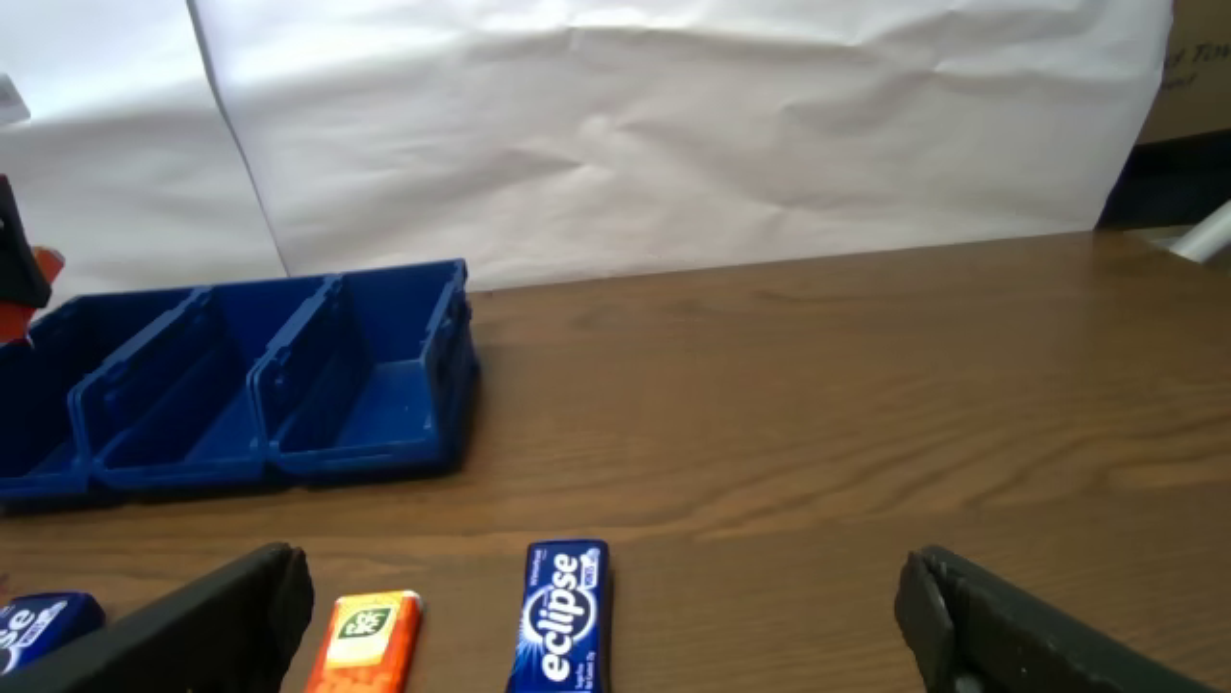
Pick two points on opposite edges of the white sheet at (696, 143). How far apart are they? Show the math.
True size ~ 80.9 cm
Edges: (243, 143), (1131, 143)
Apparent size = 1131 - 243 = 888 px
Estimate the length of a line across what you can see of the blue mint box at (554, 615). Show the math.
True size ~ 3.7 cm
Edges: (519, 615), (608, 617)
Apparent size = sqrt((608 - 519)**2 + (617 - 615)**2) = 89 px
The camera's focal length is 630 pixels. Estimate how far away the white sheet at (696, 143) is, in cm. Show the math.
Depth = focal length * true size / apparent size = 630 * 80.9 / 888 = 57.4 cm
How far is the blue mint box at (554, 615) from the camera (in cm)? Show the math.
Depth = focal length * true size / apparent size = 630 * 3.7 / 89 = 26.2 cm
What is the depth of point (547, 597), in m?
0.271
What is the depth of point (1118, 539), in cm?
30.3
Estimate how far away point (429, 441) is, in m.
0.356
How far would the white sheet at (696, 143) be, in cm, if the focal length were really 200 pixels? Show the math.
Depth = focal length * true size / apparent size = 200 * 80.9 / 888 = 18.2 cm
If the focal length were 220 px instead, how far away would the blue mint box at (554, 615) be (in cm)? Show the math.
Depth = focal length * true size / apparent size = 220 * 3.7 / 89 = 9.1 cm
